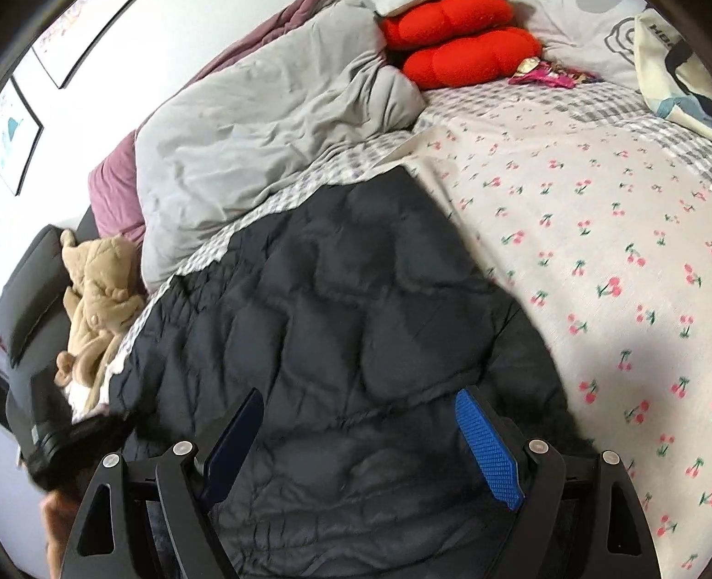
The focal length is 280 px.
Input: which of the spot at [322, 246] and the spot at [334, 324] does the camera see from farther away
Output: spot at [322, 246]
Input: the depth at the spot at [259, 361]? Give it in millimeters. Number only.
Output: 235
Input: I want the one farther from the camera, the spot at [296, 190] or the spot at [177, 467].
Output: spot at [296, 190]
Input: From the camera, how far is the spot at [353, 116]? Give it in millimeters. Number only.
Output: 485
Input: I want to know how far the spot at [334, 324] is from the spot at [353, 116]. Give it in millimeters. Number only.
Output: 461
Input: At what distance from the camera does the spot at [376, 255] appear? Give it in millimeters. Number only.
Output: 225
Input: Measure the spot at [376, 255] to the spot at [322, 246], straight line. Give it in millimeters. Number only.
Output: 66
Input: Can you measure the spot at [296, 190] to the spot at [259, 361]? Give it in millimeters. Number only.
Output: 316
